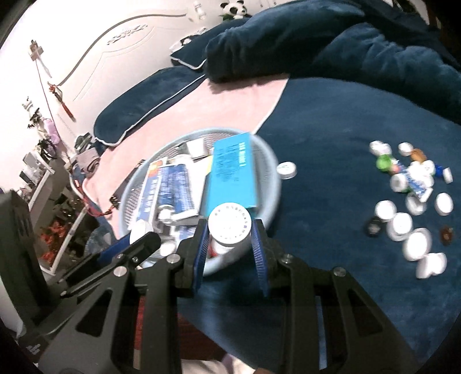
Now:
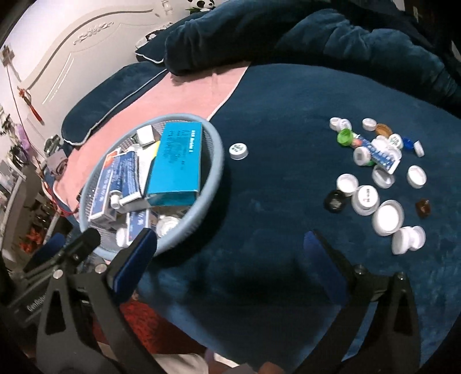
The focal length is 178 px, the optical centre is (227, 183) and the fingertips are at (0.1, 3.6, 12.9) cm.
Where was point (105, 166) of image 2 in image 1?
[149, 175]
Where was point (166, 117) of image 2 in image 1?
[212, 129]
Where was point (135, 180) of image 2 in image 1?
[189, 196]
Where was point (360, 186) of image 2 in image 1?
[397, 213]
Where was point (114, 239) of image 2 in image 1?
[159, 251]
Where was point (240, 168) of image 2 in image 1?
[288, 188]
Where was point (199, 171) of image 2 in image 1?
[254, 188]
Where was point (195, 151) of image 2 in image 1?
[248, 168]
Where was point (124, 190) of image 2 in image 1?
[178, 205]
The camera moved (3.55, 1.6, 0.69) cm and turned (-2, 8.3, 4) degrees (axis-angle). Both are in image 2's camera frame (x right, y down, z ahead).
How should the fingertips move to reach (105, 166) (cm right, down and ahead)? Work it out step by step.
Same point in image 1: (149, 175)
Lens distortion: too large to triangulate
Estimated depth ≈ 24.3 cm
Right of the camera ≈ -20.3 cm
Down from the camera ≈ -2.8 cm
Offset = (right, down, depth) − fingertips = (-20.3, -2.8, 24.3) − (0.1, 3.6, 12.9) = (-20.4, -6.4, 11.4) cm
Between the fingers? no
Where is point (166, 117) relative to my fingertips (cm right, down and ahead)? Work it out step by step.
Same point in image 1: (212, 129)
Lens distortion: too large to triangulate
Estimated depth ≈ 29.8 cm
Right of the camera ≈ -11.4 cm
Down from the camera ≈ -12.3 cm
Offset = (right, down, depth) − fingertips = (-11.4, -12.3, 29.8) − (0.1, 3.6, 12.9) = (-11.5, -15.9, 16.9) cm
Between the fingers? no
